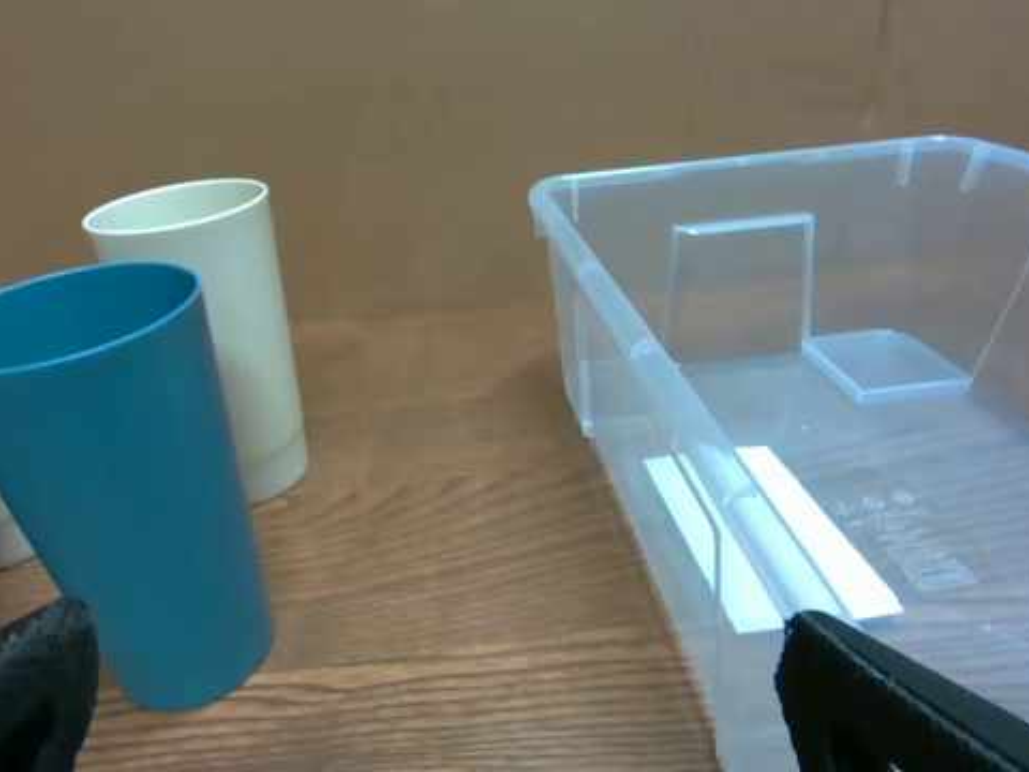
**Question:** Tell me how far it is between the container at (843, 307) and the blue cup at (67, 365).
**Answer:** ~465 millimetres

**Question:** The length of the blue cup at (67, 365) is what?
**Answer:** ~178 millimetres

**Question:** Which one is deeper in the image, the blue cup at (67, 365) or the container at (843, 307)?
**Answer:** the container

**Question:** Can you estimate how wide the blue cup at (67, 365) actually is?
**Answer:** ~77 millimetres

